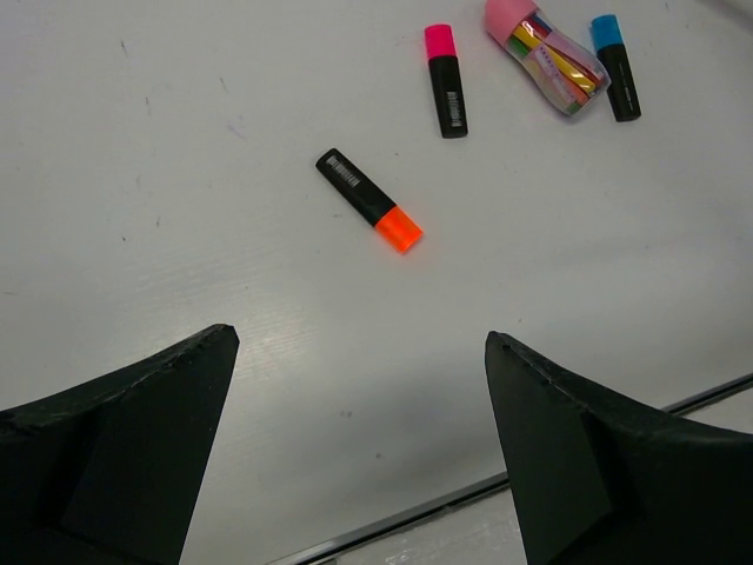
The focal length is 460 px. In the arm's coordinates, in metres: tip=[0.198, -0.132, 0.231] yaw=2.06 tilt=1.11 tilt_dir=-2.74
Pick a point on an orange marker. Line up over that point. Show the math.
Orange marker: at (367, 199)
Going straight down, the gripper lands at: (324, 369)
Error right in the picture ≈ 0.029 m
Error up in the picture ≈ 0.135 m
Picture right, in the arm's axes = (cos(yaw), sin(yaw)) = (cos(2.06), sin(2.06)) = (-0.470, 0.883)
Picture up, in the arm's axes = (-sin(yaw), cos(yaw)) = (-0.883, -0.470)
Move = error right × picture right + error up × picture up = 0.029 × (-0.470, 0.883) + 0.135 × (-0.883, -0.470) = (-0.133, -0.038) m
Target = tip + move = (0.198, -0.132) + (-0.133, -0.038) = (0.065, -0.170) m
Distance to move = √((-0.133)² + (-0.038)²) = 0.138 m
Lined up already (within 0.02 m)? 0.138 ≥ 0.02, so no
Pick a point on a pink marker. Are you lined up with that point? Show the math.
Pink marker: at (445, 97)
Going straight down, the gripper lands at: (324, 369)
Error right in the picture ≈ 0.097 m
Error up in the picture ≈ 0.235 m
Picture right, in the arm's axes = (cos(yaw), sin(yaw)) = (cos(2.06), sin(2.06)) = (-0.470, 0.883)
Picture up, in the arm's axes = (-sin(yaw), cos(yaw)) = (-0.883, -0.470)
Move = error right × picture right + error up × picture up = 0.097 × (-0.470, 0.883) + 0.235 × (-0.883, -0.470) = (-0.253, -0.025) m
Target = tip + move = (0.198, -0.132) + (-0.253, -0.025) = (-0.055, -0.157) m
Distance to move = √((-0.253)² + (-0.025)²) = 0.254 m
Lined up (within 0.02 m)? 0.254 ≥ 0.02, so no
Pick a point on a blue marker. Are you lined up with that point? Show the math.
Blue marker: at (618, 67)
Going straight down, the gripper lands at: (324, 369)
Error right in the picture ≈ 0.267 m
Error up in the picture ≈ 0.284 m
Picture right, in the arm's axes = (cos(yaw), sin(yaw)) = (cos(2.06), sin(2.06)) = (-0.470, 0.883)
Picture up, in the arm's axes = (-sin(yaw), cos(yaw)) = (-0.883, -0.470)
Move = error right × picture right + error up × picture up = 0.267 × (-0.470, 0.883) + 0.284 × (-0.883, -0.470) = (-0.376, 0.102) m
Target = tip + move = (0.198, -0.132) + (-0.376, 0.102) = (-0.178, -0.030) m
Distance to move = √((-0.376)² + 0.102²) = 0.390 m
Lined up (within 0.02 m)? 0.390 ≥ 0.02, so no
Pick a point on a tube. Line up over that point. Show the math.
Tube: at (548, 52)
Going straight down, the gripper lands at: (324, 369)
Error right in the picture ≈ 0.182 m
Error up in the picture ≈ 0.270 m
Picture right, in the arm's axes = (cos(yaw), sin(yaw)) = (cos(2.06), sin(2.06)) = (-0.470, 0.883)
Picture up, in the arm's axes = (-sin(yaw), cos(yaw)) = (-0.883, -0.470)
Move = error right × picture right + error up × picture up = 0.182 × (-0.470, 0.883) + 0.270 × (-0.883, -0.470) = (-0.324, 0.034) m
Target = tip + move = (0.198, -0.132) + (-0.324, 0.034) = (-0.126, -0.098) m
Distance to move = √((-0.324)² + 0.034²) = 0.326 m
Lined up already (within 0.02 m)? 0.326 ≥ 0.02, so no
